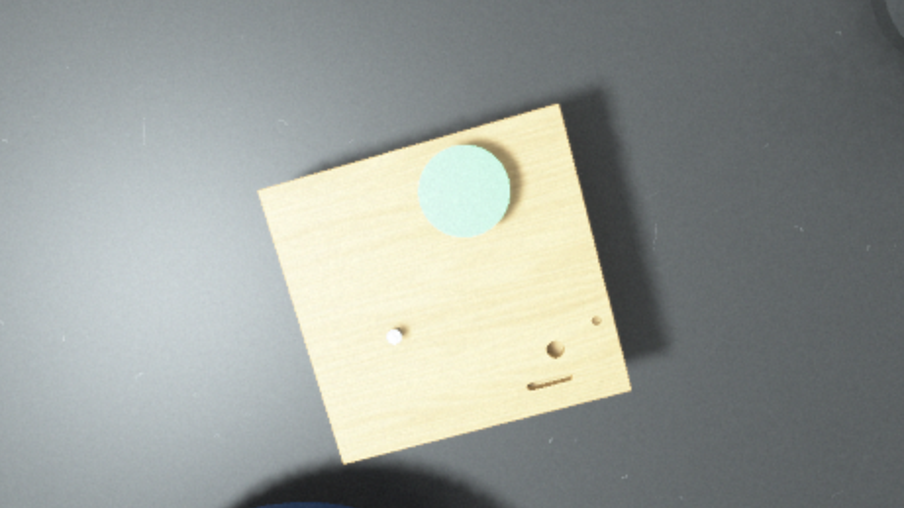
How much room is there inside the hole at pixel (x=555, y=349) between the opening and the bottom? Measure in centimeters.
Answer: 0.9 centimetres
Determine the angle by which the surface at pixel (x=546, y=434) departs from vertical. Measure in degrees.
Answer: 90 deg
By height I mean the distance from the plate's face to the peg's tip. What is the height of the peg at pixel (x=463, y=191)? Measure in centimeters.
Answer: 1.4 centimetres
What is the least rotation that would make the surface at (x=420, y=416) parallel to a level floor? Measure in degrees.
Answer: 0 deg
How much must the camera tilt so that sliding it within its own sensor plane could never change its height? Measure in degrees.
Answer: 7 deg
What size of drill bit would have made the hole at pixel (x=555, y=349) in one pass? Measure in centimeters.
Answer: 0.9 centimetres
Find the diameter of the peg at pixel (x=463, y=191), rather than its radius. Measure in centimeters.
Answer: 4.3 centimetres
